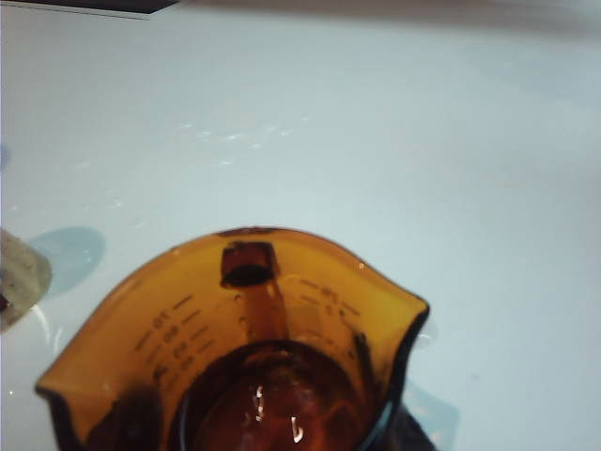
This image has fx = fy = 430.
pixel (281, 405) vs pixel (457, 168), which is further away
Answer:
Pixel (457, 168).
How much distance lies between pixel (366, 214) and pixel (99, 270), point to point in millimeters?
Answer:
117 mm.
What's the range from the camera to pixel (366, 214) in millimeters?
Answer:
190 mm.
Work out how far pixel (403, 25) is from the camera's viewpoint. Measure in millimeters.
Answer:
365 mm.
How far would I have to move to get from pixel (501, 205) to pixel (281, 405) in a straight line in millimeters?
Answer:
129 mm.
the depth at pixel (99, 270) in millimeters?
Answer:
181 mm.
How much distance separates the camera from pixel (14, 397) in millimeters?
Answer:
140 mm.
